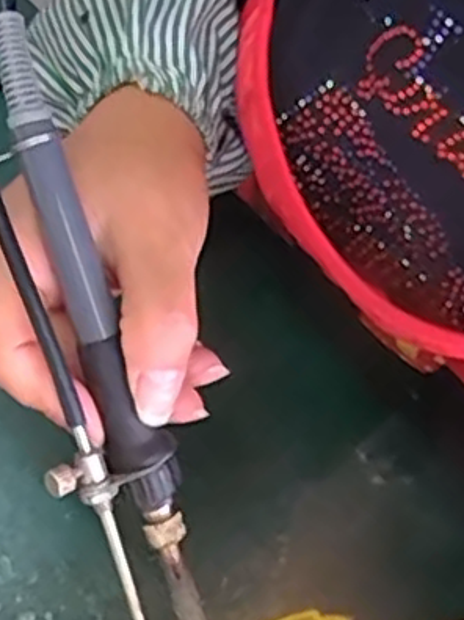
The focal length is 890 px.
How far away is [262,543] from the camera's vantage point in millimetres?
335

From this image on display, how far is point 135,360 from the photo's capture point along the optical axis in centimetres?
25.1

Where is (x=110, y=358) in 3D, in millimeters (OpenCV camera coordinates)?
(-35, 14, 253)

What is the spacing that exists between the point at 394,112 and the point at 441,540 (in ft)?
0.552

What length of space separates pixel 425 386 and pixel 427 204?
11.9 centimetres

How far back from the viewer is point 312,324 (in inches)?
14.67

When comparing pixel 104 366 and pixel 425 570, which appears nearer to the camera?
pixel 104 366

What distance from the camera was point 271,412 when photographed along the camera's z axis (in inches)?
14.06

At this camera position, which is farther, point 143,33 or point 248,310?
point 248,310

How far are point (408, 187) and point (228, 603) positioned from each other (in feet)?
0.531

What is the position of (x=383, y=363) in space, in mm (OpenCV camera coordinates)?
(61, 21, 368)

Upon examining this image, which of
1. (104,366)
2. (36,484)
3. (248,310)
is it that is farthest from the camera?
(248,310)

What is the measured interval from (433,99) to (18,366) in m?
0.138

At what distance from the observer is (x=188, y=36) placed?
30.2cm

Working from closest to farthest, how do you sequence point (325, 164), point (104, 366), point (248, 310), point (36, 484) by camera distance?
point (104, 366)
point (325, 164)
point (36, 484)
point (248, 310)

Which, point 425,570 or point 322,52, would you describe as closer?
point 322,52

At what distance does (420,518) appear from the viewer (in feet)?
1.134

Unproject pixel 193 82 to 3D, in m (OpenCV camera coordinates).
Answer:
(-0.013, -0.078, 0.302)

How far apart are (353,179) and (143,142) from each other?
67mm

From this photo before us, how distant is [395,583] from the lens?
1.093 feet

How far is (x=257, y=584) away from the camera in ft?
1.077

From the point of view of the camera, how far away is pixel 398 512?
346mm
